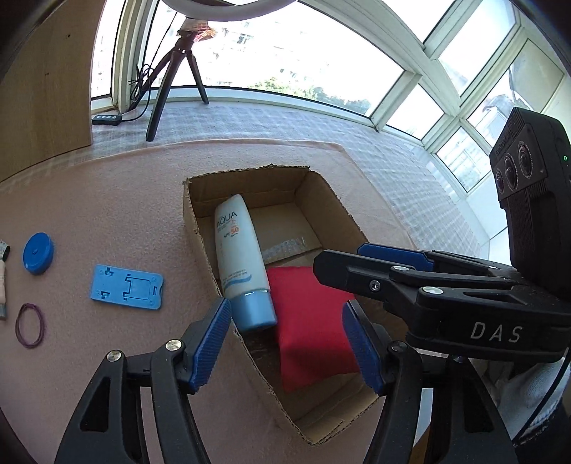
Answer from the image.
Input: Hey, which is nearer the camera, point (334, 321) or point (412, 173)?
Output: point (334, 321)
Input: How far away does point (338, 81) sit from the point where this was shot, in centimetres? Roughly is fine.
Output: 56
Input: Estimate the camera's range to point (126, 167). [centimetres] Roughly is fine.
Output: 23
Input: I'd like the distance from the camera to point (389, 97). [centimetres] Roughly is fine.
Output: 67
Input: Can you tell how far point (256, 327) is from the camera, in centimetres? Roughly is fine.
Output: 17
